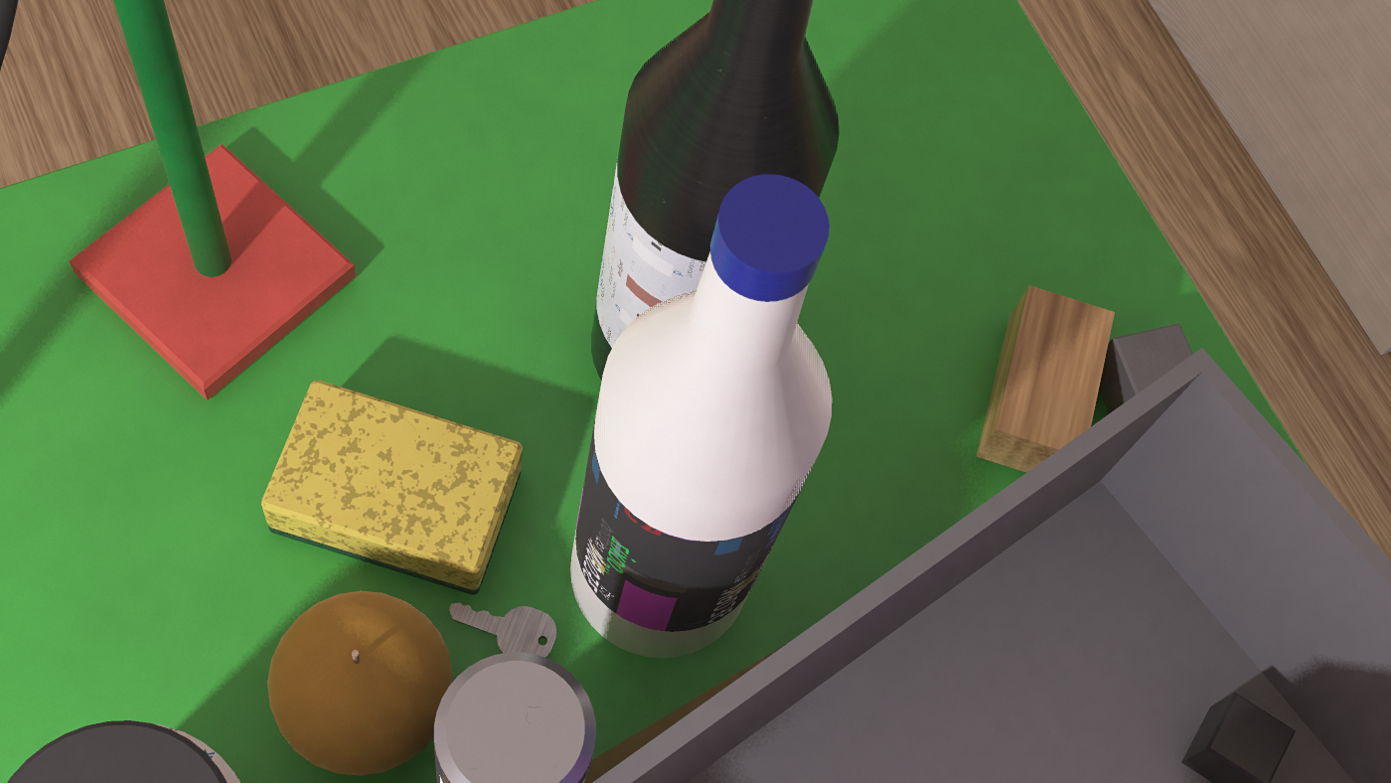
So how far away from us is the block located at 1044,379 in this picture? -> 0.76 m
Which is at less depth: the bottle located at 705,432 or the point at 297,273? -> The bottle located at 705,432
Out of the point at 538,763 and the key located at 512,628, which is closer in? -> The point at 538,763
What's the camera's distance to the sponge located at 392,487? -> 0.70 m
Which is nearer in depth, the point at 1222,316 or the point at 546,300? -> The point at 546,300
